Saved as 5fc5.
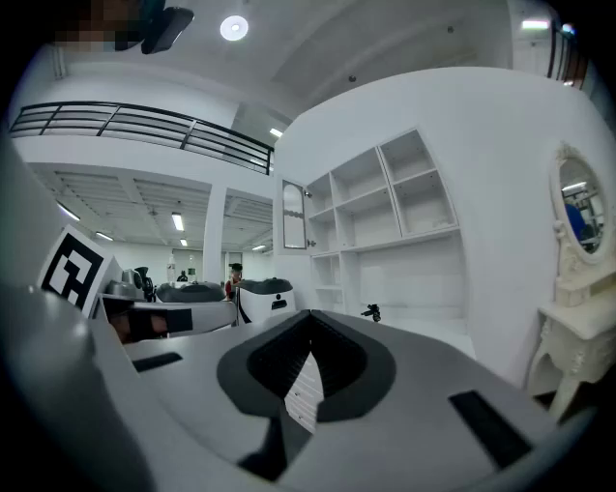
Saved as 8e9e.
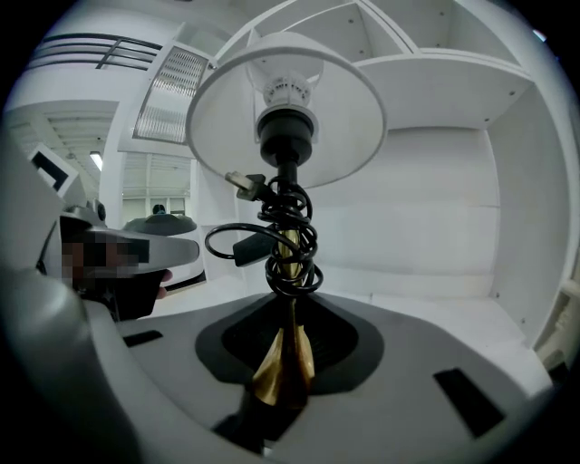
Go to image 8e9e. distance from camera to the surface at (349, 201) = 39 centimeters
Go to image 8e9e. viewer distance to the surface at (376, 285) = 36 centimeters
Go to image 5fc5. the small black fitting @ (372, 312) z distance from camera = 64 centimeters
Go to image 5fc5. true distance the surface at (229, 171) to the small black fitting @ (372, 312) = 235 centimeters
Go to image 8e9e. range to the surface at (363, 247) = 38 centimeters
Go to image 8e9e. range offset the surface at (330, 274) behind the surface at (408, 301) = 15 centimeters
